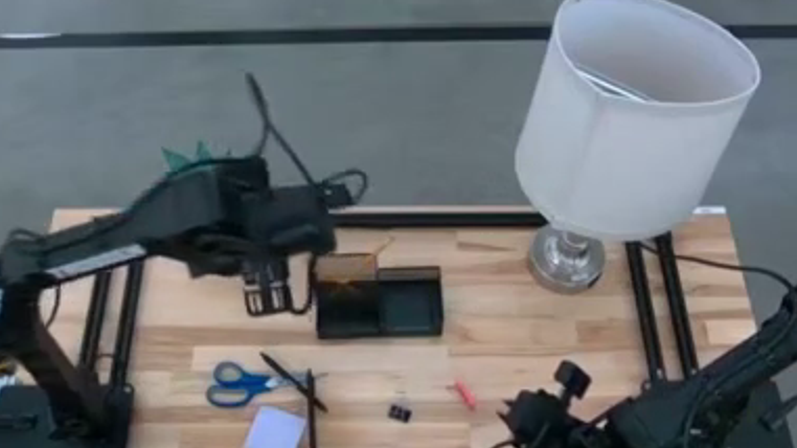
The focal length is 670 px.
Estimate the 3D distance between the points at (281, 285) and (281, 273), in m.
0.018
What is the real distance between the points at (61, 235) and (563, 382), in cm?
60.8
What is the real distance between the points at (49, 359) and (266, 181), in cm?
32.9
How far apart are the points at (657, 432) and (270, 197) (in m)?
0.508
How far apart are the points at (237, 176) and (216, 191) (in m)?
0.146
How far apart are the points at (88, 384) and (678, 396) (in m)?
0.739
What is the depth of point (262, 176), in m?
0.766
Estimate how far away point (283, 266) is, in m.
0.813
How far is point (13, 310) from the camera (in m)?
0.650
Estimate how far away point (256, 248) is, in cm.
63.5
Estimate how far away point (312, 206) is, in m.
0.646
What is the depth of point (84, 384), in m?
0.905
